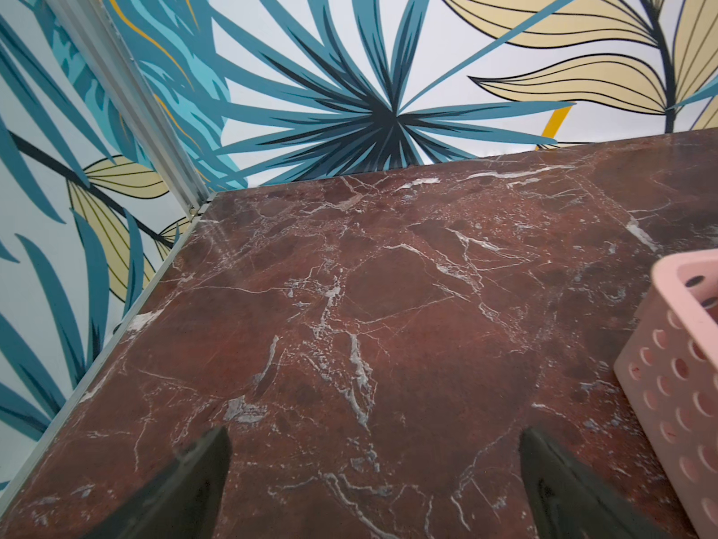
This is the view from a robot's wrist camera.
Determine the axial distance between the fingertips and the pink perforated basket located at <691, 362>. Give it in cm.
~3.0 centimeters.

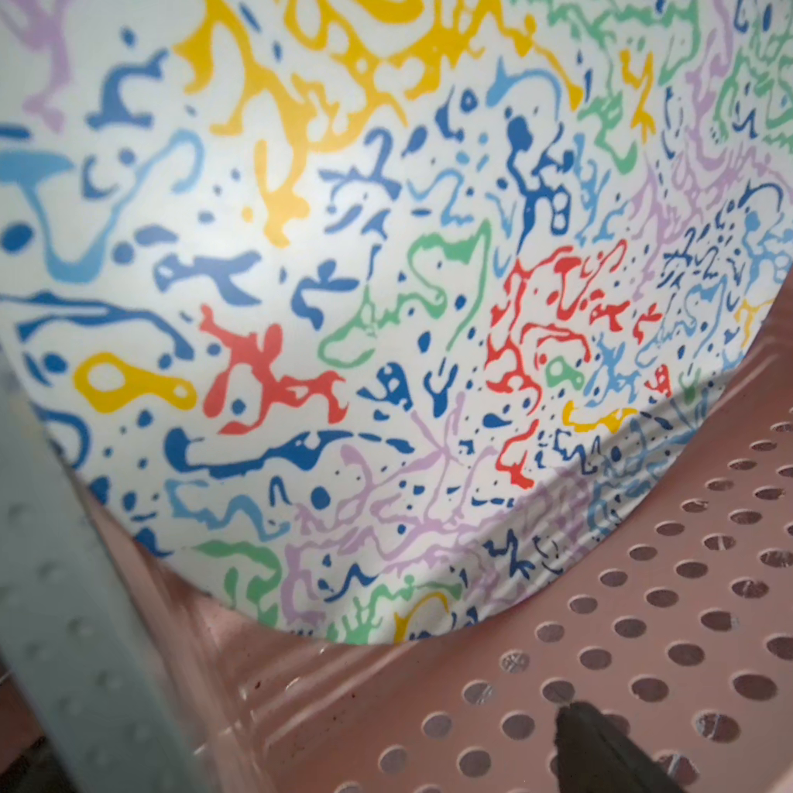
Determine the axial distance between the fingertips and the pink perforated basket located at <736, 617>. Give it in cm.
~4.0 centimeters.

